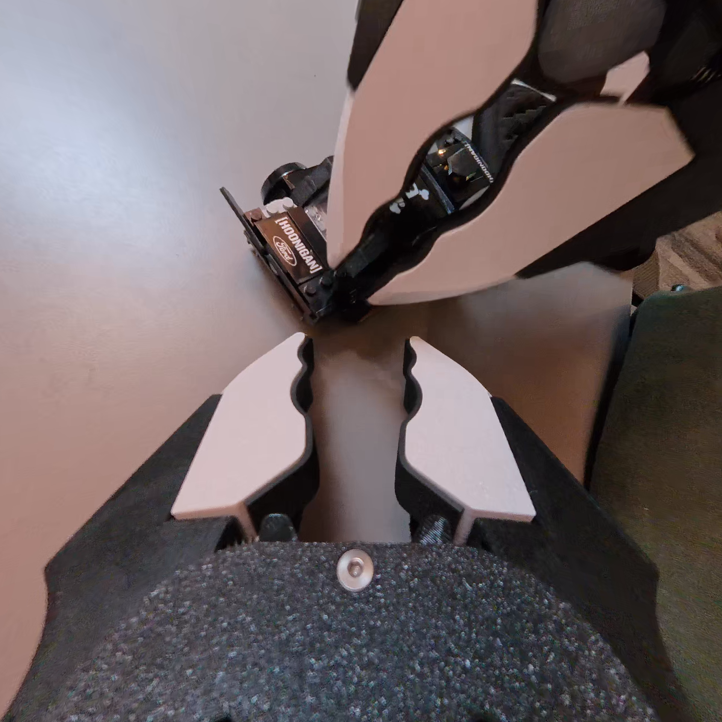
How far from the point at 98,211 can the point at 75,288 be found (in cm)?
3.8

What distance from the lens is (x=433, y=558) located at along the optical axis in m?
0.05

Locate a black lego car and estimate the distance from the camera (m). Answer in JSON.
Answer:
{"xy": [289, 250], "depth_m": 0.128}

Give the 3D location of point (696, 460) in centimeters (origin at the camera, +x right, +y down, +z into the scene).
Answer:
(16.6, 4.9, 14.9)

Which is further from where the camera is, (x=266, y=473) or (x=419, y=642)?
(x=266, y=473)

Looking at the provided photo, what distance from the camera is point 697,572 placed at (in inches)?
5.23

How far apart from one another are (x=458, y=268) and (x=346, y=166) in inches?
1.76

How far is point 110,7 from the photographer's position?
16.0cm

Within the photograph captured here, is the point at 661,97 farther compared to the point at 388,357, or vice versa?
the point at 388,357

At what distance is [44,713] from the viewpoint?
38mm

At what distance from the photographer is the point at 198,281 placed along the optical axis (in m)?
0.14

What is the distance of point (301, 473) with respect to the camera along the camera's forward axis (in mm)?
70

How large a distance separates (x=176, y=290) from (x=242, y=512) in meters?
0.12

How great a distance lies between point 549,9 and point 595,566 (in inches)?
4.66

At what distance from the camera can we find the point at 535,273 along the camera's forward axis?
0.292ft

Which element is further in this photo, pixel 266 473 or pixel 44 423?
pixel 44 423

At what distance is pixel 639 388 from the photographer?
0.18 meters

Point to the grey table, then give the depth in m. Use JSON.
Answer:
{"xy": [117, 195], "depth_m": 0.139}

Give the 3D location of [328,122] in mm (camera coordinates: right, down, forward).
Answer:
(-21, -151, 191)
